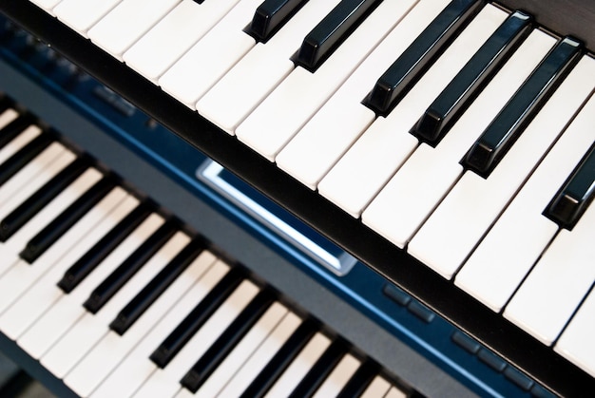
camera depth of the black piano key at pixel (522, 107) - 49.5 cm
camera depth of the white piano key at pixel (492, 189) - 48.2 cm
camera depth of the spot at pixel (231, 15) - 52.7 cm
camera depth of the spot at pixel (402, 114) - 50.1 cm
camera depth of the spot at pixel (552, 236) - 47.3 cm
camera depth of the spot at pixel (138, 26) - 52.0 cm
